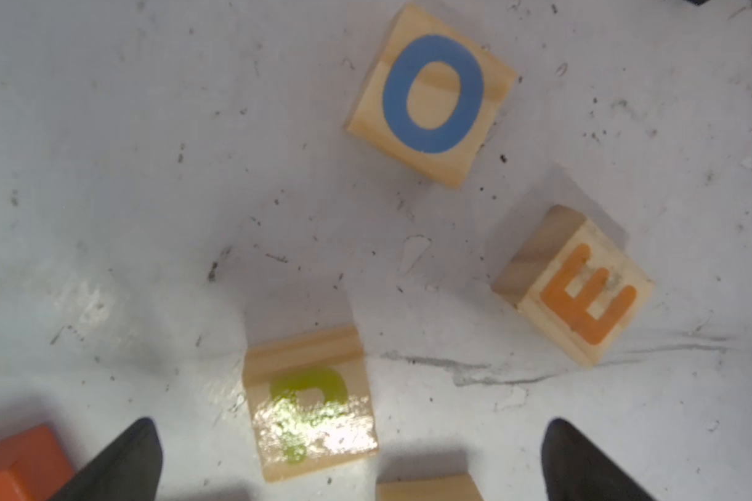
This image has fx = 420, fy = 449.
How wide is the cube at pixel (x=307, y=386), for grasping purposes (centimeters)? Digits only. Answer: 2.9
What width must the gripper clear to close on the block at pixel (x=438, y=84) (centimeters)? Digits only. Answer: 3.1
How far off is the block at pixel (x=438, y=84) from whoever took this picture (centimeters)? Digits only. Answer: 9.4
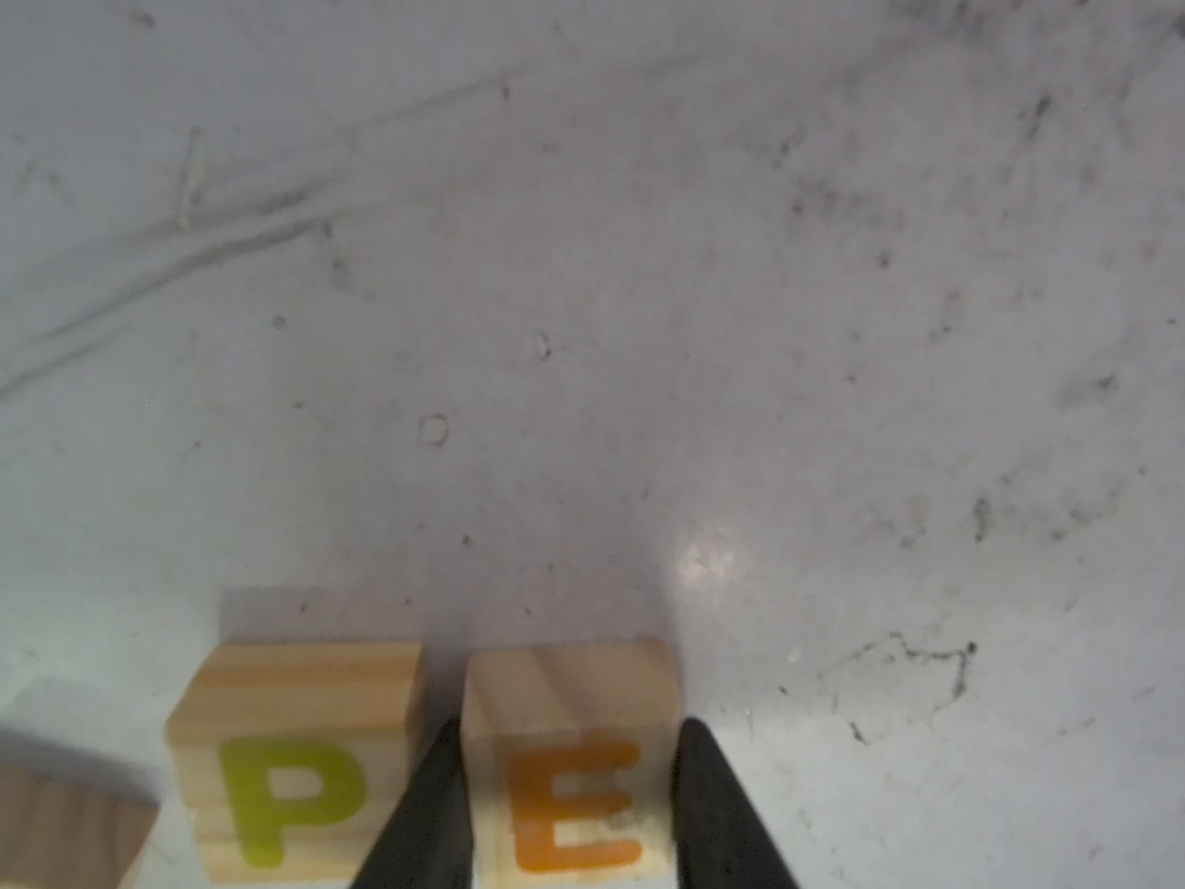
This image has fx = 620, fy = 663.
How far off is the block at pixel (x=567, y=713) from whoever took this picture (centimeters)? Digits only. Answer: 8.4
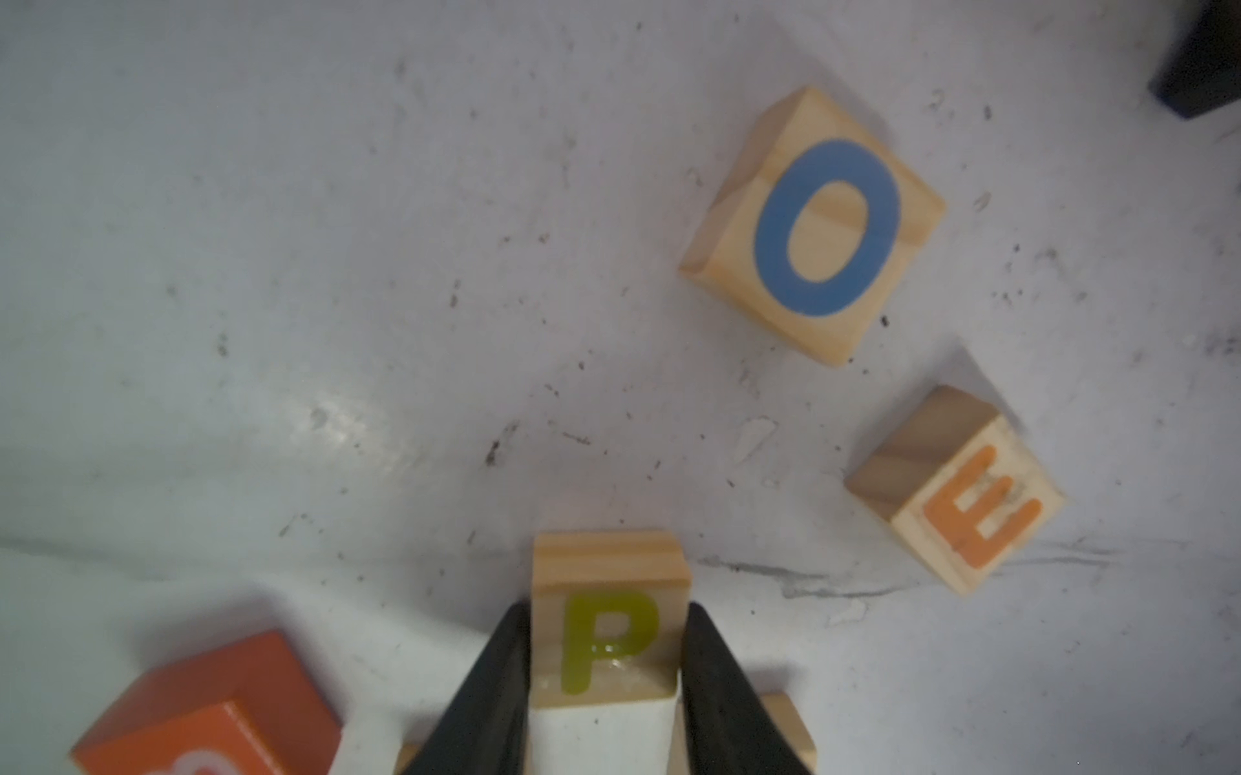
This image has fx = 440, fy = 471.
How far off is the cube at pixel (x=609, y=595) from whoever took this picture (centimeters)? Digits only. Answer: 8.0
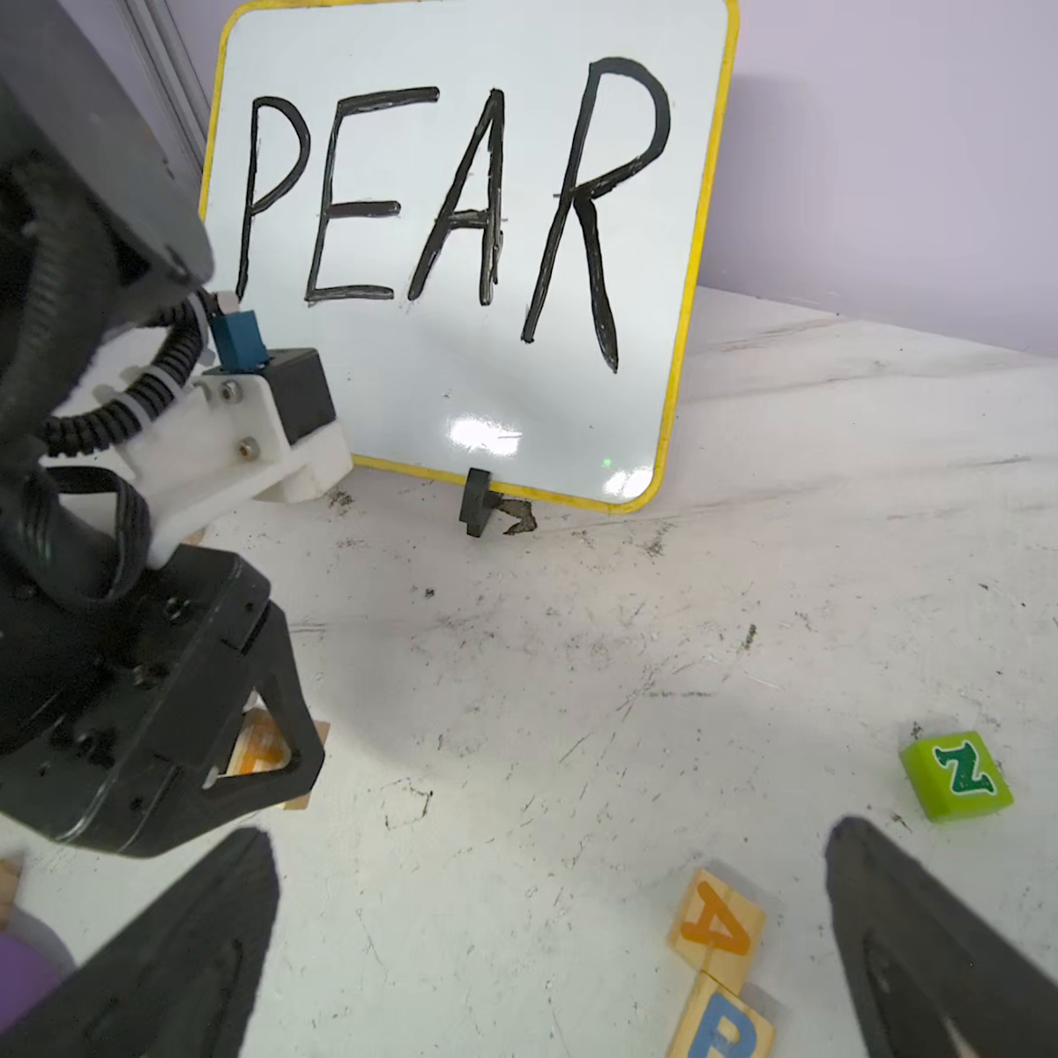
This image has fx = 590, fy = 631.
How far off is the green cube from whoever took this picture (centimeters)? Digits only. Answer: 25.3
